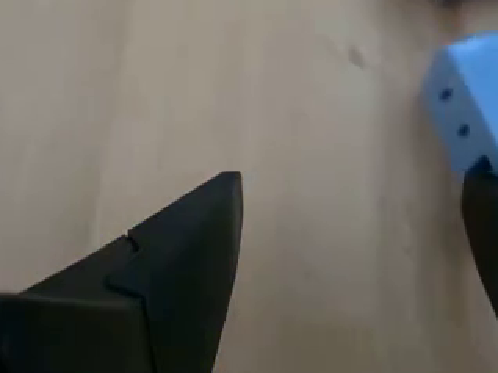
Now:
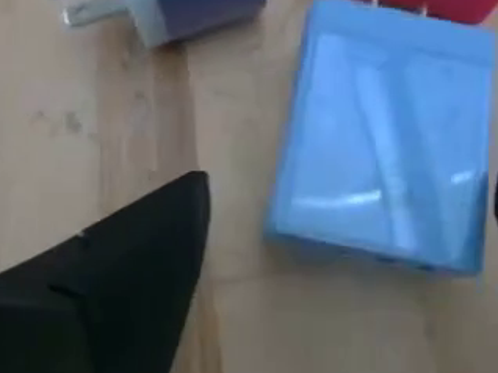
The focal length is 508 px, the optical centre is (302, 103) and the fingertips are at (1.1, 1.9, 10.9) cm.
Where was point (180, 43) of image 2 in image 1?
[459, 0]
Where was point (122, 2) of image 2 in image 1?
out of view
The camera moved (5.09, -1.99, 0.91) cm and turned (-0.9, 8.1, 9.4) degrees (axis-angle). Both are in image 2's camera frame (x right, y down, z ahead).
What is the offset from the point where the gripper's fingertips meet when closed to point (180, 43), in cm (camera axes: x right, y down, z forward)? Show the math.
Match in image 1: (459, 0)
Lens distortion: small
Without the rotation = (459, 0) rotated by (0.9, -8.1, -9.4) degrees = (365, -23)
Disparity in x = 365 - 180 = 185 px
Pixels from centre = 365 - 302 = 63 px
Depth = (focal length * move right - pixels from centre * move ahead) / disparity = (508 * 5.09 - 63 * 0.91) / 185 = (2585.72 - 57.33) / 185 = 2528.39 / 185 = 13.7 cm
Right of the camera = (x - centre x) * depth / focal length = (180 - 302) * 13.7 / 508 = -3.3 cm
Down from the camera = (y - centre y) * depth / focal length = (43 - 103) * 13.7 / 508 = -1.6 cm
Offset = (right, down, depth) - fingertips = (-3.3, -1.6, 13.7) - (1.1, 1.9, 10.9) = (-4.4, -3.5, 2.8) cm
Between the fingers? no
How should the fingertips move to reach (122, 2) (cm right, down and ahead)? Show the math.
Match in image 1: out of view, so can't triangulate
Depth: about 12.3 cm
Right of the camera = (x - centre x) * depth / focal length = (122 - 302) * 12.3 / 508 = -4.4 cm
Down from the camera = (y - centre y) * depth / focal length = (2 - 103) * 12.3 / 508 = -2.4 cm
Offset = (right, down, depth) - fingertips = (-4.4, -2.4, 12.3) - (1.1, 1.9, 10.9) = (-5.5, -4.3, 1.4) cm
Between the fingers? no
